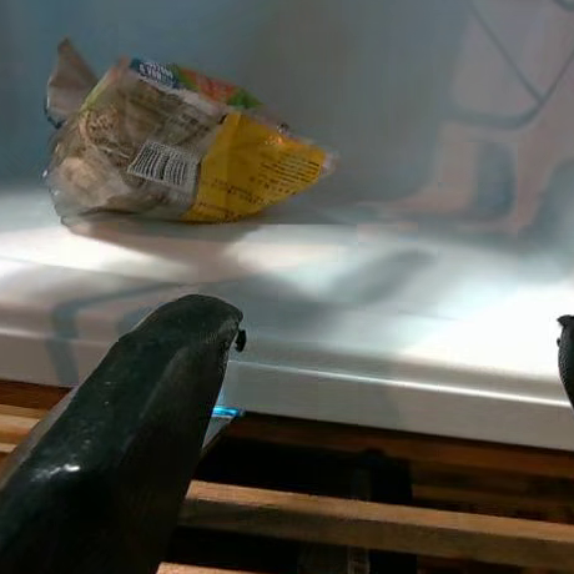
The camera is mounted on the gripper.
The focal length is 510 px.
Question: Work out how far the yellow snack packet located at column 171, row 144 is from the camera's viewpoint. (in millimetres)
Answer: The camera is 225 mm from the yellow snack packet located at column 171, row 144.

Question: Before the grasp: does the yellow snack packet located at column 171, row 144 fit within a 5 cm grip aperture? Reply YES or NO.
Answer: NO.

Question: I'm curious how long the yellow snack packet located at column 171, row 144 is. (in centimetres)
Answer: Looks like 10.8 cm.

